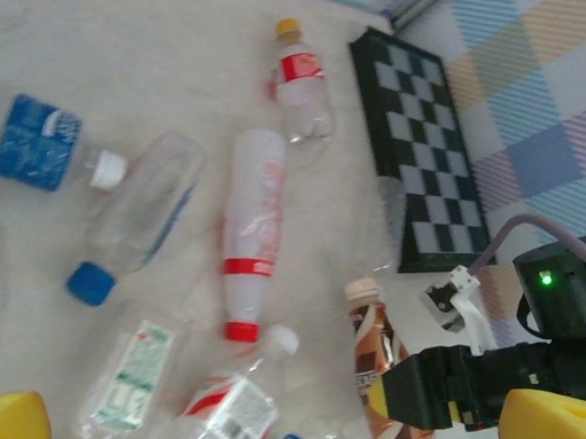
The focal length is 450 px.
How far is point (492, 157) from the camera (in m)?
0.73
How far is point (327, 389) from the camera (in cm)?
47.3
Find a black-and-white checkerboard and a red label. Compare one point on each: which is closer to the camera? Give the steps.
Black-and-white checkerboard: at (417, 143), depth ≈ 63.2 cm
Red label: at (301, 65), depth ≈ 51.2 cm
Comparison: 51.2 < 63.2
Closer to the camera: red label
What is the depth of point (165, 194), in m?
0.37
